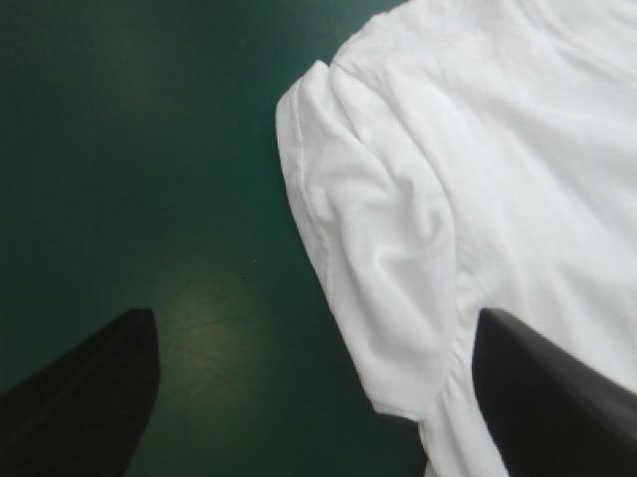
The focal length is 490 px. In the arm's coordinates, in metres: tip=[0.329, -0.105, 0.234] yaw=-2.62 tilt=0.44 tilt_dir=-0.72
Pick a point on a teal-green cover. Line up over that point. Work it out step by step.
Teal-green cover: at (110, 119)
Where the gripper would land: (356, 289)
Gap right in the picture ≈ -0.149 m
Gap up in the picture ≈ 0.103 m
Picture right, in the arm's axes = (cos(yaw), sin(yaw)) = (cos(-2.62), sin(-2.62)) = (-0.867, -0.498)
Picture up, in the arm's axes = (-sin(yaw), cos(yaw)) = (0.498, -0.867)
Move = gap right × picture right + gap up × picture up = -0.149 × (-0.867, -0.498) + 0.103 × (0.498, -0.867) = (0.180, -0.015) m
New position = tip + move = (0.329, -0.105) + (0.180, -0.015) = (0.509, -0.120) m
Distance to move = √(0.180² + (-0.015)²) = 0.181 m
Lined up to begin with (within 0.02 m)? 0.181 ≥ 0.02, so no
